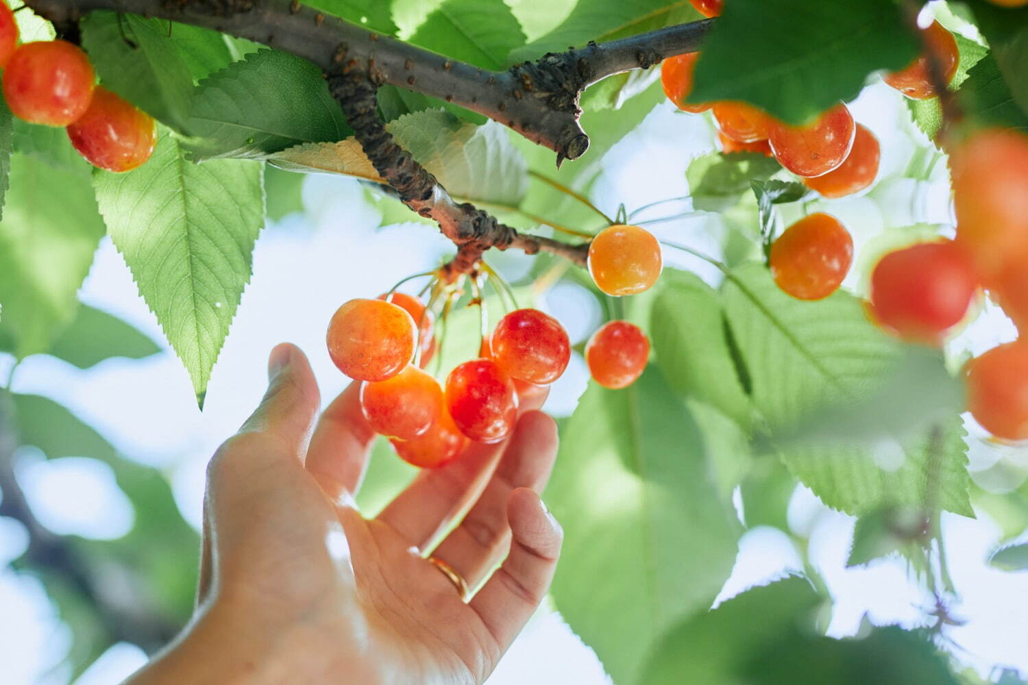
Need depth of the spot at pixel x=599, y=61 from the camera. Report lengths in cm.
31.1
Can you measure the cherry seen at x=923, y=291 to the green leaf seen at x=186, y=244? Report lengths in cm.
21.7
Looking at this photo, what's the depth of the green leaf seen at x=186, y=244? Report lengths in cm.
33.2
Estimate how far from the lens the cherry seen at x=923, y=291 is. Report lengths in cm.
21.0
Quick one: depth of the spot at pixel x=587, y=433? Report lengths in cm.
47.0
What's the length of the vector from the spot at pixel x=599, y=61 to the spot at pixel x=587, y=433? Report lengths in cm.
19.9
